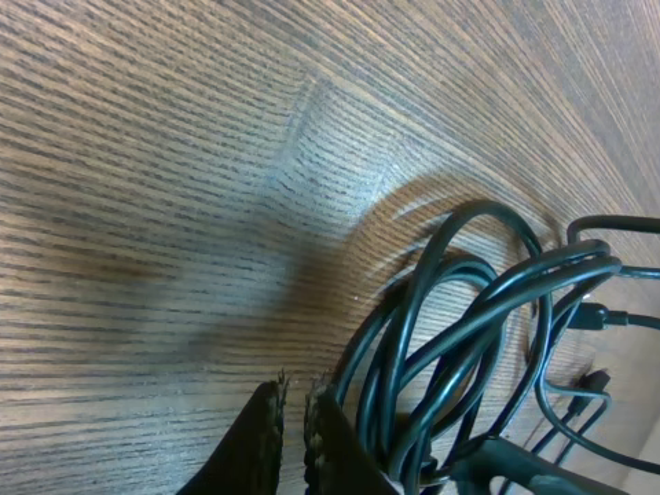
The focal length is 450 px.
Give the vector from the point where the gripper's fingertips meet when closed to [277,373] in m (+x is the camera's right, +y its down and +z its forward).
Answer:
(-0.009, 0.004, 0.040)

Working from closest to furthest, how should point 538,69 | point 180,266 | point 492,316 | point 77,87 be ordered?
1. point 77,87
2. point 180,266
3. point 492,316
4. point 538,69

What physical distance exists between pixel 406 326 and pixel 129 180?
0.09 meters

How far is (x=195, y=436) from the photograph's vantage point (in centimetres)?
12.2

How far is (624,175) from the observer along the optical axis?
269 millimetres

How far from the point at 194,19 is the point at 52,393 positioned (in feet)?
0.27

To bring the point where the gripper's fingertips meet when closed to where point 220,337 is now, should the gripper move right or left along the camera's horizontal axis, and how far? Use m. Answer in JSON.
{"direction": "left", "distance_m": 0.021}

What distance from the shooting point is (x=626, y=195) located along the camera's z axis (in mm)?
283

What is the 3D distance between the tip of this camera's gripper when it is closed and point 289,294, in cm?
3.8

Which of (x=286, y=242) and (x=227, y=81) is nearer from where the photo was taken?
(x=227, y=81)

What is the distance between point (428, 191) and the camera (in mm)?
152

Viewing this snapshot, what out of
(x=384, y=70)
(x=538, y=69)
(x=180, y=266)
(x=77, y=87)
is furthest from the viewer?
(x=538, y=69)

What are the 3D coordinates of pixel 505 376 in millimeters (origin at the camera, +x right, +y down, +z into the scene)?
(98, 72, 257)

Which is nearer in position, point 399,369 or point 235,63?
point 235,63

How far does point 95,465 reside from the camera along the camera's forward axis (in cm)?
10.4

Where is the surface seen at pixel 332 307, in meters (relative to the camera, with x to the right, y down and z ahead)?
(0.000, 0.019, 0.141)

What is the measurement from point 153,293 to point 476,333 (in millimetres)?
101

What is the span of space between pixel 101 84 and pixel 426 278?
0.11m

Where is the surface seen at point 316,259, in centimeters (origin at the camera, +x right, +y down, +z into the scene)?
(-0.4, 0.3, 12.9)

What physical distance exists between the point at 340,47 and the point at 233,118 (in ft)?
0.11

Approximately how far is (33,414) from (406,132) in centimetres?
12.0

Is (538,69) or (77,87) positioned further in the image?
(538,69)

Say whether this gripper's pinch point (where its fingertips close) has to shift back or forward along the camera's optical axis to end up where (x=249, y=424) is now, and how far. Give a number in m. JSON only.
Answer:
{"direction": "back", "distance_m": 0.023}

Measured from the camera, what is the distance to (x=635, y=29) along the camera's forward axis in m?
0.21

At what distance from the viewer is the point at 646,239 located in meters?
0.35

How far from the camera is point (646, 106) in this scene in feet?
0.83

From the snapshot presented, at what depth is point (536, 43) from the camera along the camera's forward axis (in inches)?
6.46
